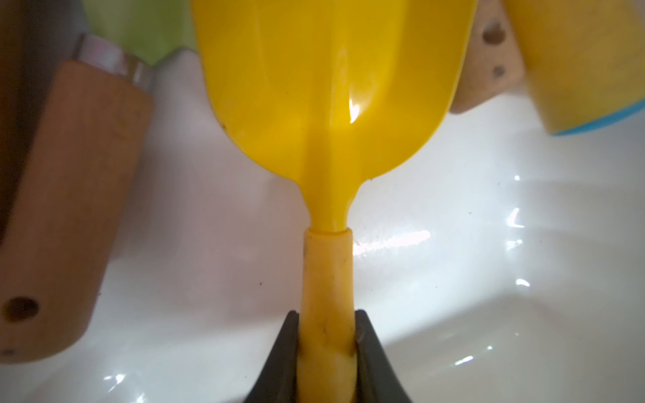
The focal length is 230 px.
the blue-tipped handle at pixel <575, 70> z distance from camera: 62 millimetres
straight-line distance point <387, 92> to point <512, 240>: 95 millimetres
camera-to-wooden handle at pixel <70, 209> distance: 63 millimetres
far object point <510, 250> vs point <387, 92>: point <510, 250>
distance from camera to point <400, 233>: 105 millimetres
nearer of point <194, 187> and point <512, 240>: point <194, 187>
extra depth of point <449, 242> over point <384, 57>: 37 millimetres
